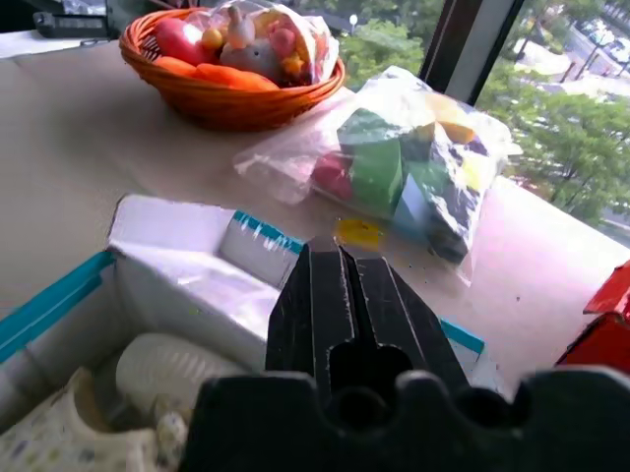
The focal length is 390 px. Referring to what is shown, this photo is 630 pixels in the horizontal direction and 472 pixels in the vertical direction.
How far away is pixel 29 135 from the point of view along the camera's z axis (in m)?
0.362

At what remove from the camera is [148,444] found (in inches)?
6.28

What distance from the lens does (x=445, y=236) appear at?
0.316 metres

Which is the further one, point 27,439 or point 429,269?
point 429,269

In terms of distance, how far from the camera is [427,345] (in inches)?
2.60

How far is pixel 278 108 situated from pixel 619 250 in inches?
14.74

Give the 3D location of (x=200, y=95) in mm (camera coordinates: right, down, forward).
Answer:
(-104, -133, 367)

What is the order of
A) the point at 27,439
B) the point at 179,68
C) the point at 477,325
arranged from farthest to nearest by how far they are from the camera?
1. the point at 179,68
2. the point at 477,325
3. the point at 27,439

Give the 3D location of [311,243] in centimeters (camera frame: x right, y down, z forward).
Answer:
(0.0, 0.2, 9.3)

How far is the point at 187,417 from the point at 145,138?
307mm

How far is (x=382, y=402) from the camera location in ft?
0.206

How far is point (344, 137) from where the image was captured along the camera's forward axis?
0.362m

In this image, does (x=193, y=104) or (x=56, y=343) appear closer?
(x=56, y=343)

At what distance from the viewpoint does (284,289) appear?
79 millimetres

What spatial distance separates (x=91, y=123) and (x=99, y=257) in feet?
0.903

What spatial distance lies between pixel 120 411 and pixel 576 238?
0.420 metres

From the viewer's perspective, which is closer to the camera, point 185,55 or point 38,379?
point 38,379

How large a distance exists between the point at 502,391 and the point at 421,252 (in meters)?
0.168

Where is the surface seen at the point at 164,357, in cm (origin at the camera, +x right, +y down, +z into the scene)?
(-6.8, 5.7, 18.1)

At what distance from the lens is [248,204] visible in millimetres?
330

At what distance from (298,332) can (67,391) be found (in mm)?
154

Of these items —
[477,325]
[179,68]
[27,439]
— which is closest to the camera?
[27,439]

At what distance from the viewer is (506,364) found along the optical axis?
251 millimetres
